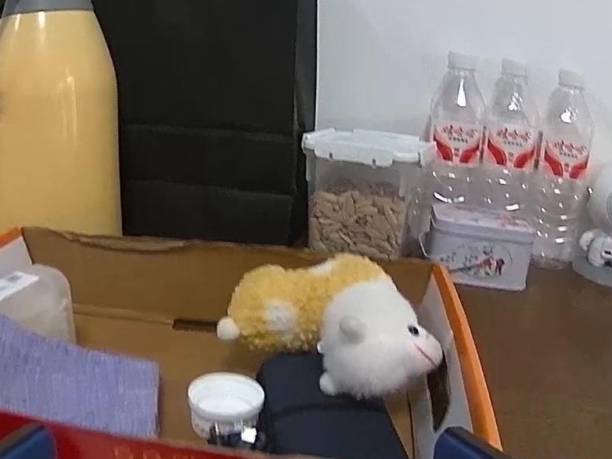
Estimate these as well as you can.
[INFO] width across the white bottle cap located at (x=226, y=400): 0.042 m
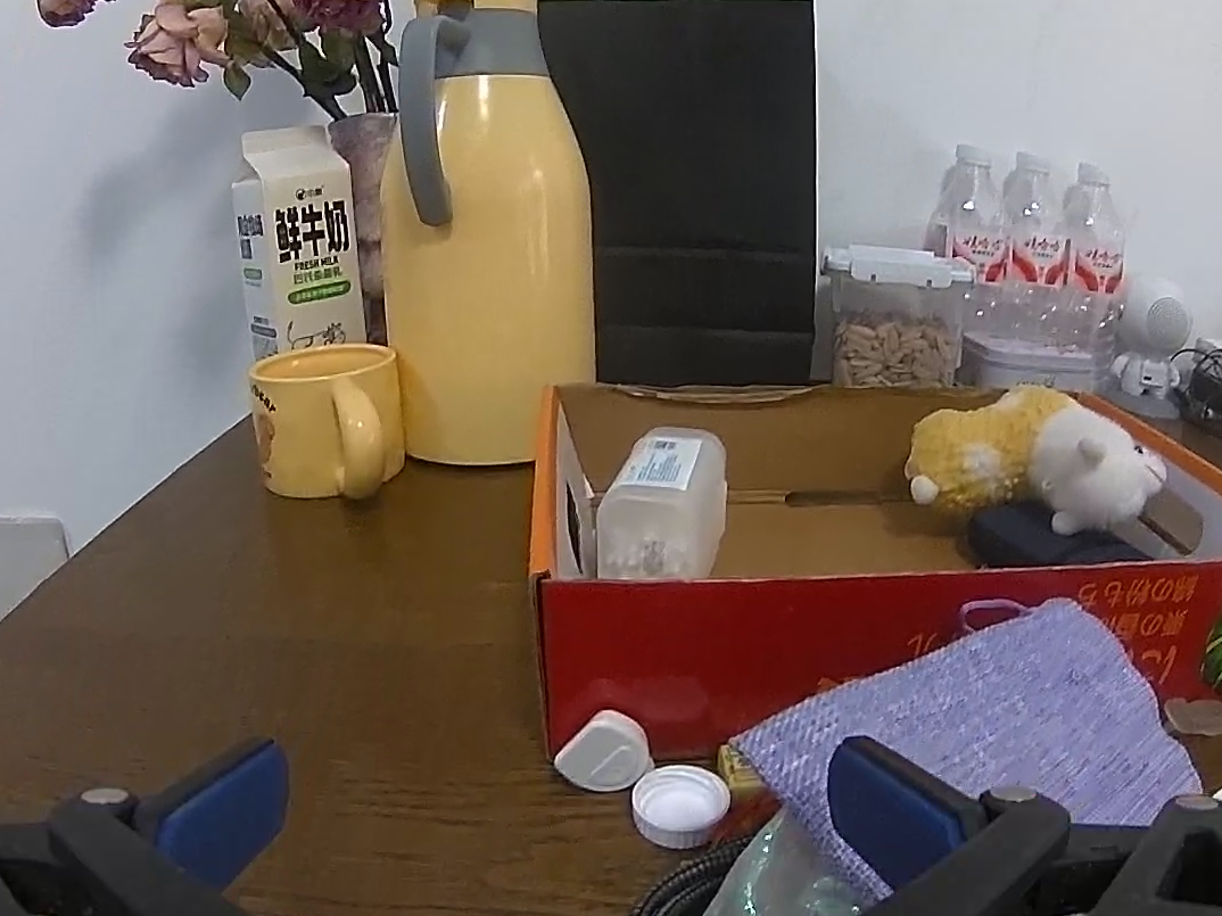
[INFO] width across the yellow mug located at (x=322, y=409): 0.090 m
